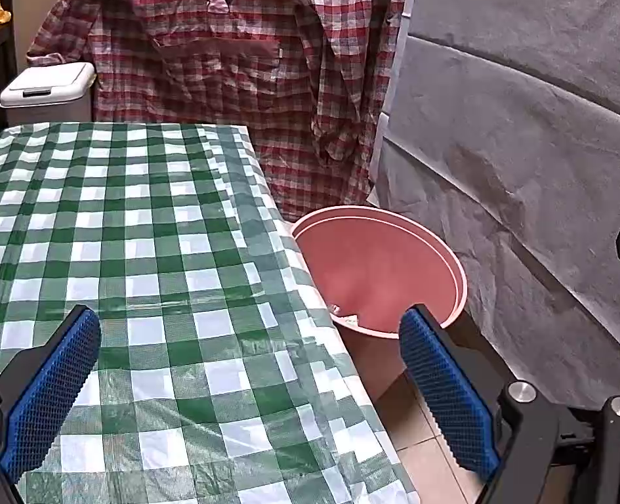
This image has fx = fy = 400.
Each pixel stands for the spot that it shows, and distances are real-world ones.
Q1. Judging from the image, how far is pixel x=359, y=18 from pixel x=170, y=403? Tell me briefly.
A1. Close to 66.1 centimetres.

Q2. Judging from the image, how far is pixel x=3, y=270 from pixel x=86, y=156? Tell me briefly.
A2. Close to 25.6 centimetres.

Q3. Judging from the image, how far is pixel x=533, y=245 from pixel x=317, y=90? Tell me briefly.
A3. Close to 53.8 centimetres.

